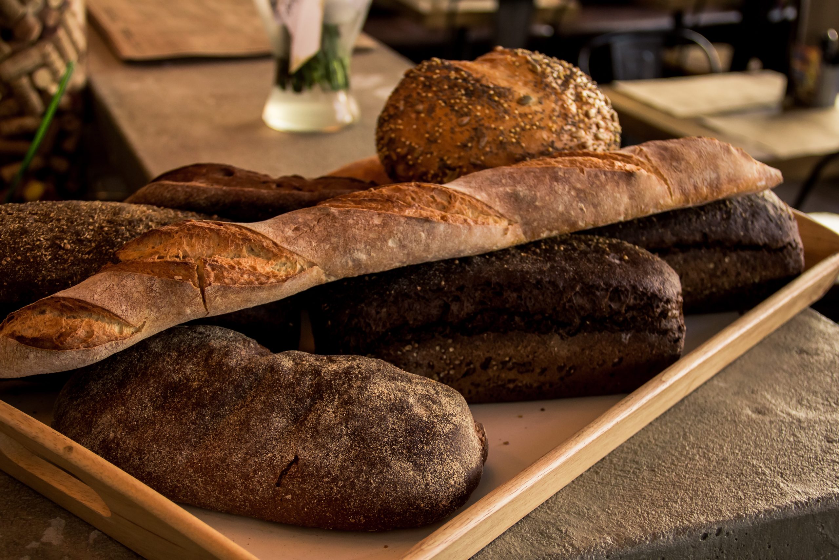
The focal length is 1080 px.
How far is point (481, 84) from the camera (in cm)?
83.6
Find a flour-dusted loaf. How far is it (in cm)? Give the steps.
Location: (278, 430)
Edge pixels: (60, 396), (482, 463)
Size in pixels = √((482 − 60)² + (463 − 396)²) = 427 px
Real size ≈ 26.0 cm
Distance from the camera = focal length × real size ÷ size in pixels = 1080 × 26.0 ÷ 427 = 65.8 cm
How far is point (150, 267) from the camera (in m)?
0.677
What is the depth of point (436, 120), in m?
0.824
